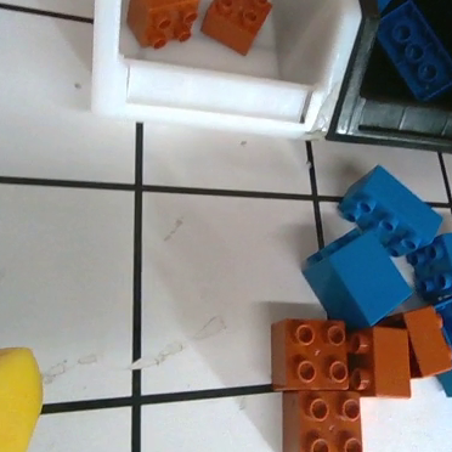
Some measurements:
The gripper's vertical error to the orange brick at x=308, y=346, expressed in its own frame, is 90 millimetres down.
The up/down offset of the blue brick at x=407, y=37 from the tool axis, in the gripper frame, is 26 millimetres up.
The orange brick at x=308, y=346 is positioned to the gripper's right.
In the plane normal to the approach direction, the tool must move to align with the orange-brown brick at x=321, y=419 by 21 millimetres right and 108 millimetres down.
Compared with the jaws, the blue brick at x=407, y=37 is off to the right.
